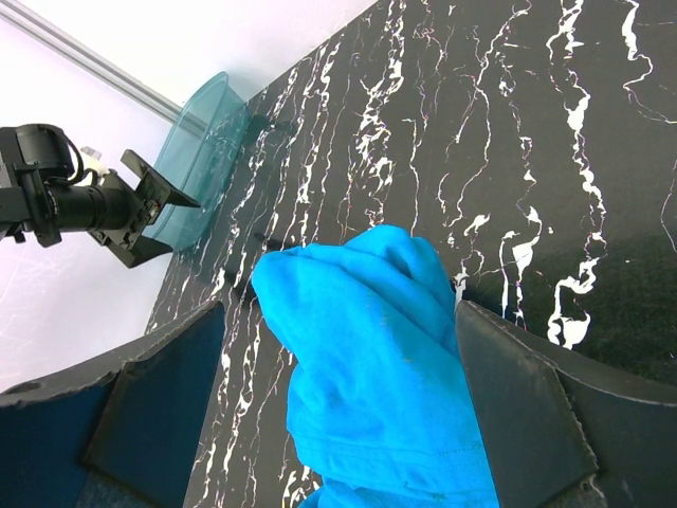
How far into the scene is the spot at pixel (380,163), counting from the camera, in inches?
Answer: 17.1
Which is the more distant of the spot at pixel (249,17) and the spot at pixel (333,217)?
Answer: spot at pixel (249,17)
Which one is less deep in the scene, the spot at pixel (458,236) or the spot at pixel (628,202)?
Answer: spot at pixel (628,202)
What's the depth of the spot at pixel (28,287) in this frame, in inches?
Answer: 26.9
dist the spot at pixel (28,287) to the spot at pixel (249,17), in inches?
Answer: 22.6
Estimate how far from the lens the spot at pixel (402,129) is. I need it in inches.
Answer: 17.0
